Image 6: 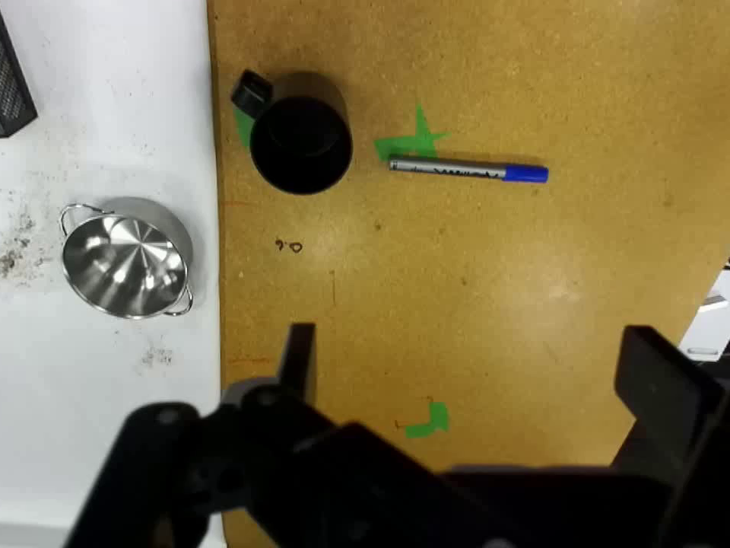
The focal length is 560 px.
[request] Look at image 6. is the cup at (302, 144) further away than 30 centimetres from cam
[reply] yes
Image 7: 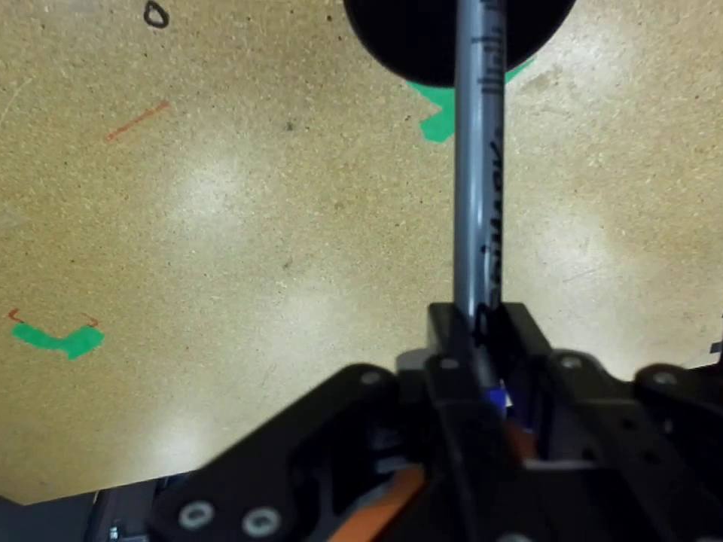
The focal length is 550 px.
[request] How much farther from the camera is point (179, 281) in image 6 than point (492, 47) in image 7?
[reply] 42 centimetres
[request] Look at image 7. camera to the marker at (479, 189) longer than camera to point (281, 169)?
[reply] no
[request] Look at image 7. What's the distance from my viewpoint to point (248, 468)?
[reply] 9 centimetres
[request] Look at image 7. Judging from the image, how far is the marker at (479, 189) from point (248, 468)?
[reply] 10 centimetres
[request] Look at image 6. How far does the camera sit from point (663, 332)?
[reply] 73 centimetres
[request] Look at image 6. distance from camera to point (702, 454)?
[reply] 9 centimetres
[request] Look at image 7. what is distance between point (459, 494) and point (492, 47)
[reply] 12 centimetres
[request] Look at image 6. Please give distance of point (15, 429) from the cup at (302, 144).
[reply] 57 centimetres
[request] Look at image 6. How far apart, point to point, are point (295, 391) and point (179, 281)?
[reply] 49 centimetres
